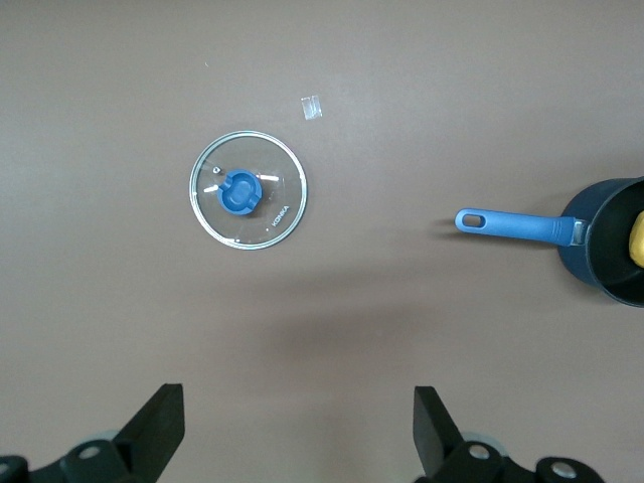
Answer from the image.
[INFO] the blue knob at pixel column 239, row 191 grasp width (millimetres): 52
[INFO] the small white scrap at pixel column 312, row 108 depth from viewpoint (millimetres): 549
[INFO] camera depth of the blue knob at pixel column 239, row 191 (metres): 0.525
